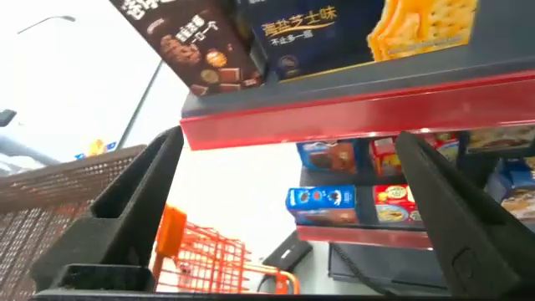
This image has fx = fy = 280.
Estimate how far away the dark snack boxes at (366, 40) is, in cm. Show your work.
True size ≈ 14.7 cm
Edge pixels: (258, 40), (468, 40)
Size in pixels = 468 − 258 = 210 px
Distance = focal length × true size / size in pixels = 280 × 14.7 / 210 = 19.6 cm
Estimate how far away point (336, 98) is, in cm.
21.8
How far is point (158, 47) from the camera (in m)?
0.234
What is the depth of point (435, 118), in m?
0.200
